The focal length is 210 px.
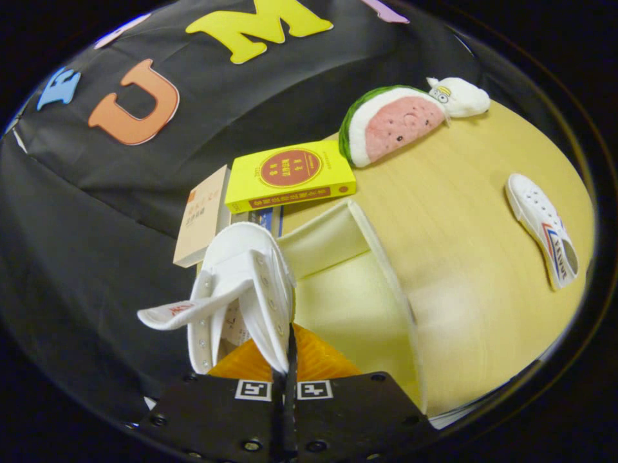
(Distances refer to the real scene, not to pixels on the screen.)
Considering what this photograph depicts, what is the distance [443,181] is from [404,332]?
1.026ft

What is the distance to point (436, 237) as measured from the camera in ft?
0.948

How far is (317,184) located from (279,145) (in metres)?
0.371

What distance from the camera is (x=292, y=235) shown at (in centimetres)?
23.9

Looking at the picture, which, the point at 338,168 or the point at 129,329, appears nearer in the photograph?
the point at 338,168

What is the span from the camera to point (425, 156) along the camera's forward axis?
0.374 meters

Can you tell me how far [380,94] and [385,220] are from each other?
0.312 m

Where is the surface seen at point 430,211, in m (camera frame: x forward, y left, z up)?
(0.315, -0.212, 0.040)

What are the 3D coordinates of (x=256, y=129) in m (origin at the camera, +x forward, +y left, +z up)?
(0.584, 0.162, 0.384)

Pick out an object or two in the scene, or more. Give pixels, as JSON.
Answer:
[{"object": "pale wooden desk", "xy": [470, 258]}]

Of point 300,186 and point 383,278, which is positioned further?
point 300,186

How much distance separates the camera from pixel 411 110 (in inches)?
12.43

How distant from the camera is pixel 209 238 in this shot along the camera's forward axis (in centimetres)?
37.5

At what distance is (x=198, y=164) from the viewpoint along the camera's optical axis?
62.0 centimetres

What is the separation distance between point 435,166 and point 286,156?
333 millimetres

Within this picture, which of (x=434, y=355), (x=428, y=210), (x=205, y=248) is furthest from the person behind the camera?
(x=205, y=248)

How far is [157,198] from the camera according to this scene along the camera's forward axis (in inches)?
25.91

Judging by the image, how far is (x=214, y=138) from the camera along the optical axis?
0.567 metres
